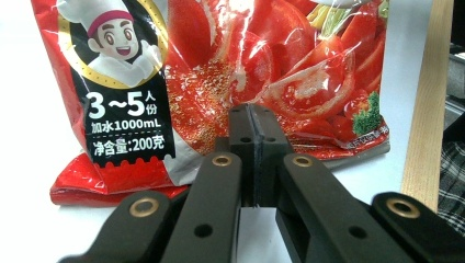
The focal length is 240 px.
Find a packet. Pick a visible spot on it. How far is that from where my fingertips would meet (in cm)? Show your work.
Where the fingertips would meet: at (253, 135), depth ≈ 11.2 cm
Packet: at (159, 61), depth ≈ 9.6 cm
Ahead = object depth − fingertip depth = 9.6 − 11.2 = -1.6 cm
Right of the fingertips ≈ -3.9 cm
Down from the fingertips ≈ -3.0 cm
Distance = √(ahead² + right² + down²) = √((-1.6)² + (-3.9)² + (-3.0)²) = 5.2 cm
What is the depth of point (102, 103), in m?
0.088
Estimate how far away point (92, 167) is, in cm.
9.6
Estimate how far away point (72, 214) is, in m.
0.097
